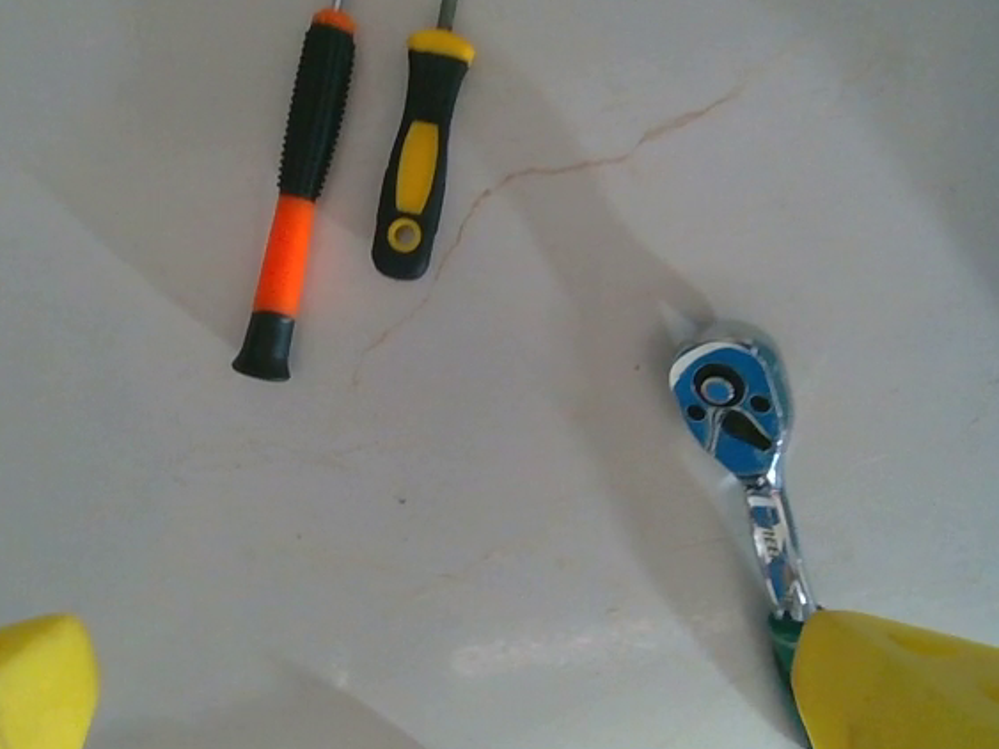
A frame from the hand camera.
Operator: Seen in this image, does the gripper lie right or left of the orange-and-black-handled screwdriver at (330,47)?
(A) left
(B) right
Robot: B
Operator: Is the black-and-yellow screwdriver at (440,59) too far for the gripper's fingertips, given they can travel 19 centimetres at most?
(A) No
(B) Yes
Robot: A
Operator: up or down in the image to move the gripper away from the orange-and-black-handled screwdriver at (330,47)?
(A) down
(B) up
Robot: A
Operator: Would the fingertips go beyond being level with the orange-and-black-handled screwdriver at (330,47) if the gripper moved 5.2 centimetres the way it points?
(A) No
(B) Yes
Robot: A
